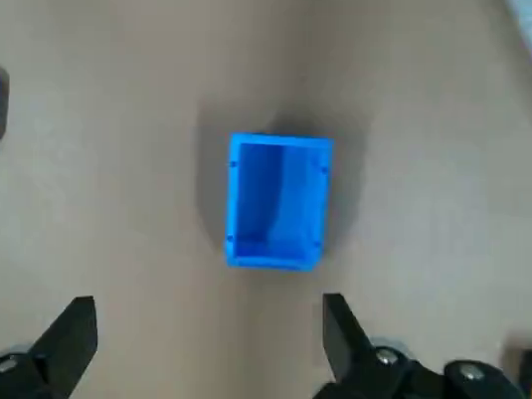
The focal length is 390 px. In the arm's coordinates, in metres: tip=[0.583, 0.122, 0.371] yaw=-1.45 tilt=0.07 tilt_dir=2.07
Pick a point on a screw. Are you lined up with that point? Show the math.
Screw: pixel (472, 373)
Where the gripper would land: (246, 164)
Offset right in the image: about 0.068 m
Offset up in the image: about 0.015 m (measured parallel to the ground, though from here the point appears below the landing spot)
Image right, in the arm's axes = (cos(yaw), sin(yaw)) = (cos(-1.45), sin(-1.45)) = (0.121, -0.993)
Image up, in the arm's axes = (-sin(yaw), cos(yaw)) = (0.993, 0.121)
Move = offset right * image right + offset up * image up = 0.068 * (0.121, -0.993) + 0.015 * (0.993, 0.121) = (0.023, -0.066) m
Target = tip + move = (0.583, 0.122) + (0.023, -0.066) = (0.606, 0.056) m
Length of the move = sqrt(0.023^2 + (-0.066)^2) = 0.070 m
Lined up (within 0.02 m)? 0.070 >= 0.02, so no
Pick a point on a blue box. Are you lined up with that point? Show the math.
Blue box: pixel (277, 174)
Where the gripper would land: (246, 164)
Offset right in the image: about 0.041 m
Offset up in the image: about -0.014 m
Image right, in the arm's axes = (cos(yaw), sin(yaw)) = (cos(-1.45), sin(-1.45)) = (0.121, -0.993)
Image up, in the arm's axes = (-sin(yaw), cos(yaw)) = (0.993, 0.121)
Move = offset right * image right + offset up * image up = 0.041 * (0.121, -0.993) + (-0.014) * (0.993, 0.121) = (-0.009, -0.042) m
Target = tip + move = (0.583, 0.122) + (-0.009, -0.042) = (0.574, 0.080) m
Length of the move = sqrt((-0.009)^2 + (-0.042)^2) = 0.043 m
Lined up (within 0.02 m)? 0.043 >= 0.02, so no
